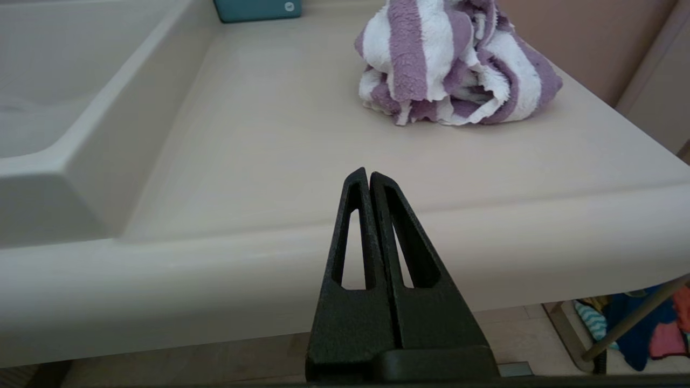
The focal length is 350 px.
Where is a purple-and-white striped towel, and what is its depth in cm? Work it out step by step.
Pixel: (456, 73)
Edge pixels: (367, 62), (549, 62)
Size in pixels = 549 - 367 = 182 px
True size ~ 13.7 cm
Depth = focal length * true size / size in pixels = 350 * 13.7 / 182 = 26.3 cm
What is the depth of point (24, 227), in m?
0.183
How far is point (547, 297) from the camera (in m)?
0.214
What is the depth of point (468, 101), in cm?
26.2
